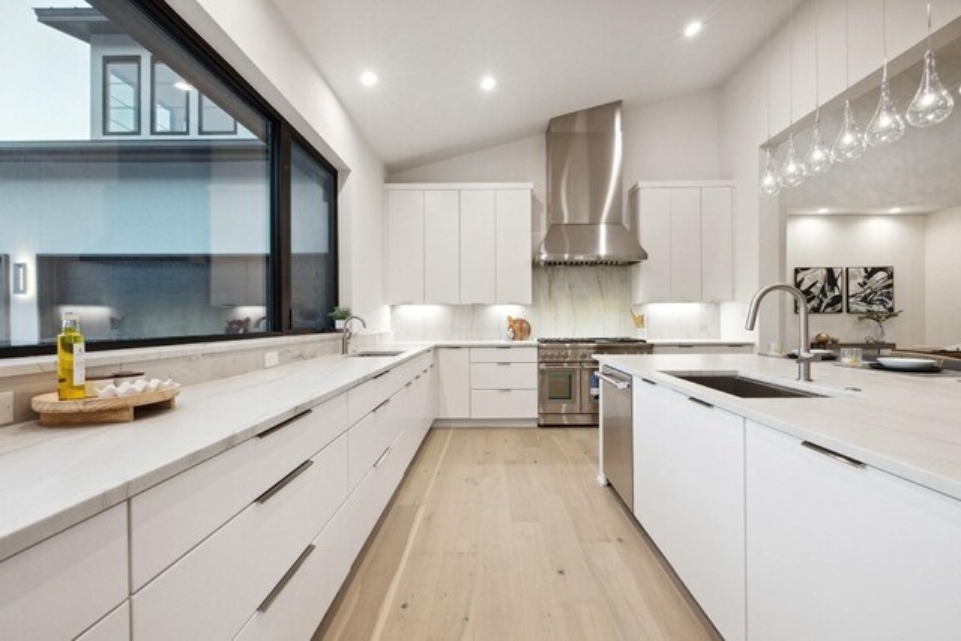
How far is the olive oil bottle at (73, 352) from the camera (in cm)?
110.8
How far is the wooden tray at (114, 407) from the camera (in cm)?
106.7
